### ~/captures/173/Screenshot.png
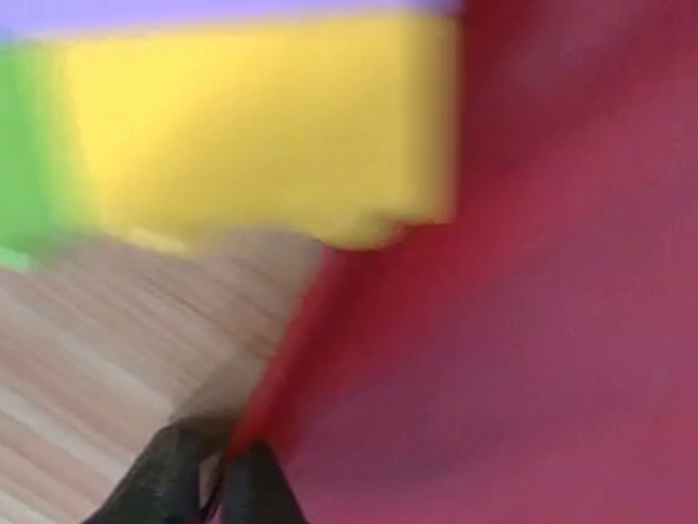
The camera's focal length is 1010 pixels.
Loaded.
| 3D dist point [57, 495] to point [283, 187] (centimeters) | 8.5 |
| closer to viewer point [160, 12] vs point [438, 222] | point [160, 12] |
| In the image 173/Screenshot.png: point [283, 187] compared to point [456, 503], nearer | point [283, 187] |
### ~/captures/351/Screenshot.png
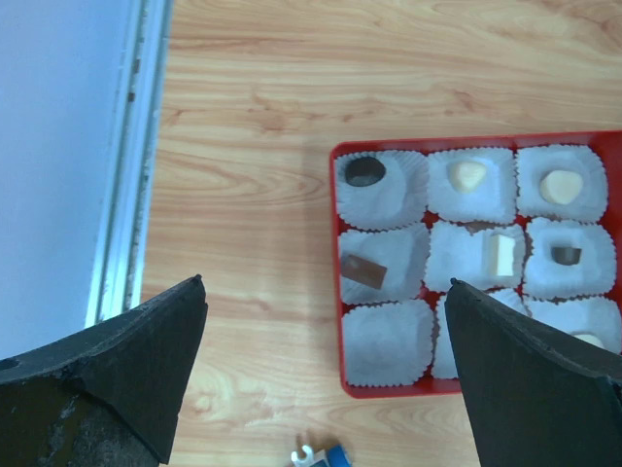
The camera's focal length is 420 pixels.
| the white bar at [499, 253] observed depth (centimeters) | 35.6 |
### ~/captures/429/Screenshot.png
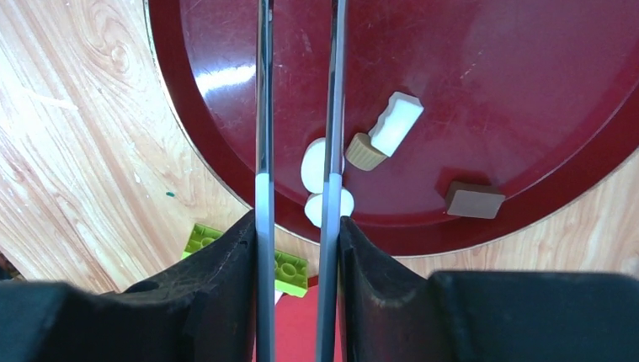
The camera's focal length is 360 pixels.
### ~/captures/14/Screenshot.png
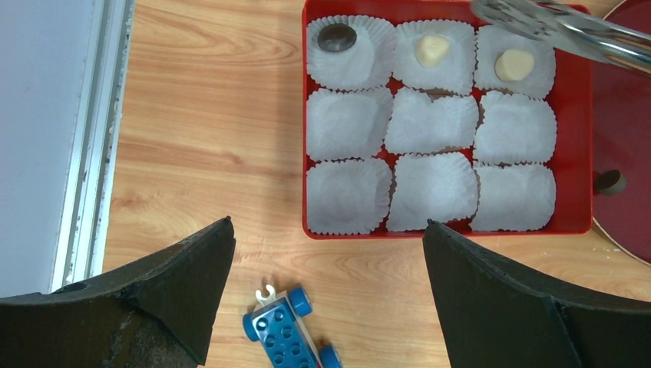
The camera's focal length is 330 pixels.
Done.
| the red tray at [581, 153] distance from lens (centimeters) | 29.4 |
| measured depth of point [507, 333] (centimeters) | 8.0 |
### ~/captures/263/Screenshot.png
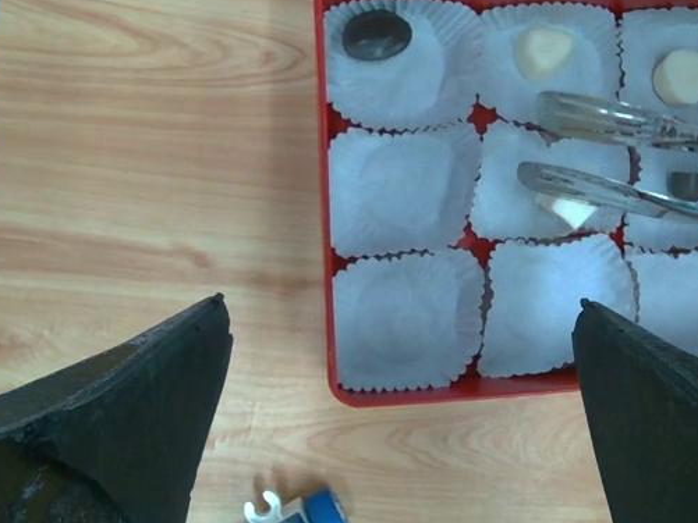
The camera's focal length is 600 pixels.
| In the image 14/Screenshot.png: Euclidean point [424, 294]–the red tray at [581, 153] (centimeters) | 19.4 |
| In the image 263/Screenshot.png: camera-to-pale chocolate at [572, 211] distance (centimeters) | 31.0 |
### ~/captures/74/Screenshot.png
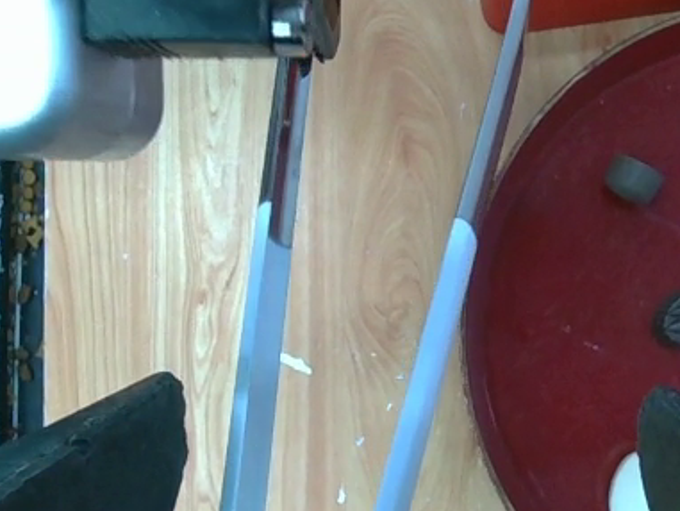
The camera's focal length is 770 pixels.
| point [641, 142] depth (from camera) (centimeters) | 35.0 |
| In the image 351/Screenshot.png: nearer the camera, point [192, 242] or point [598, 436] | point [598, 436] |
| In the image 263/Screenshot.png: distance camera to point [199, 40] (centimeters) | 32.6 |
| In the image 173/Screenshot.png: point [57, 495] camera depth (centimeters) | 15.0 |
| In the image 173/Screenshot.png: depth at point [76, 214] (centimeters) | 8.7 |
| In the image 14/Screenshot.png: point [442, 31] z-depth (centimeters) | 31.7 |
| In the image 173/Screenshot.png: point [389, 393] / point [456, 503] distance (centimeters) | 2.5 |
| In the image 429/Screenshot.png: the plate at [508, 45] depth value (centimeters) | 21.3 |
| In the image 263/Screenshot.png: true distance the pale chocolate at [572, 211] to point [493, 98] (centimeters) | 7.3 |
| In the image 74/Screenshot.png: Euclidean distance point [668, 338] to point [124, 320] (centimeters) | 25.0 |
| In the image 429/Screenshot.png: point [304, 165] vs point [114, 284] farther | point [114, 284] |
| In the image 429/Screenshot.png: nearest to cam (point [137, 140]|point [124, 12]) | point [124, 12] |
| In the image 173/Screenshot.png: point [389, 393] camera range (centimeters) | 14.5 |
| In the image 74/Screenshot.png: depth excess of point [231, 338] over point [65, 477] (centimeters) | 25.8 |
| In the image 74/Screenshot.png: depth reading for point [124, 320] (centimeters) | 37.1 |
